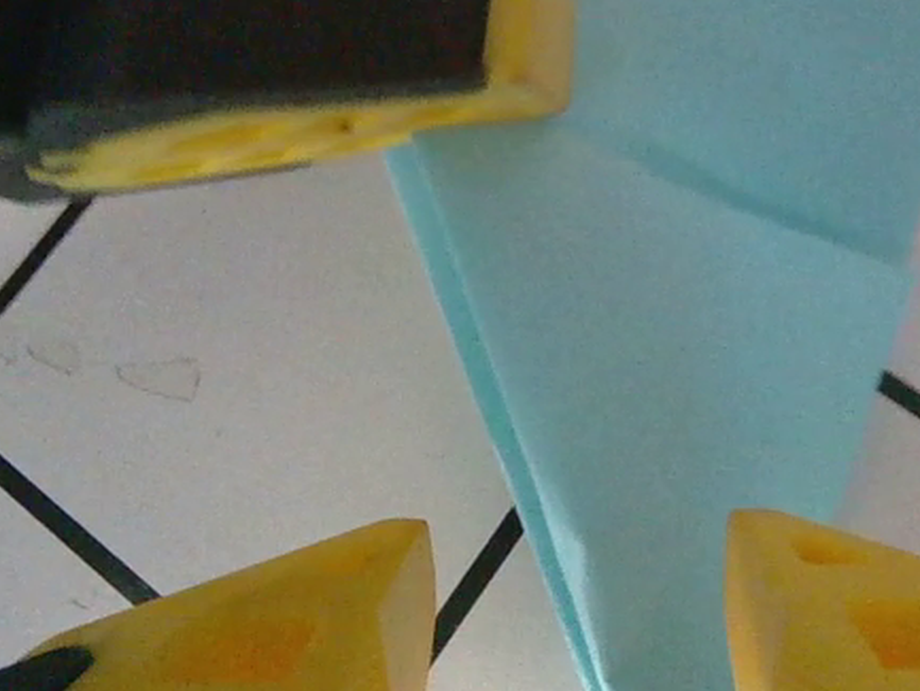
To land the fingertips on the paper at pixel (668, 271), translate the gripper 0.017 metres to the right, 0.005 metres up and 0.060 metres forward.
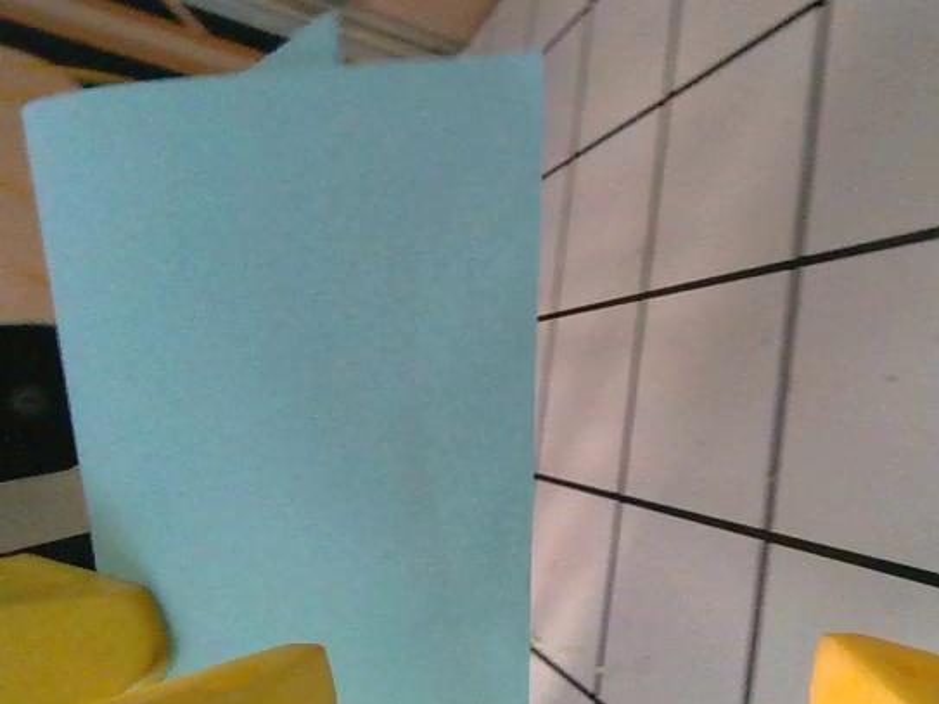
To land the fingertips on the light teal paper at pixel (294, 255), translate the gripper 0.043 metres to the left, 0.048 metres up and 0.041 metres forward.
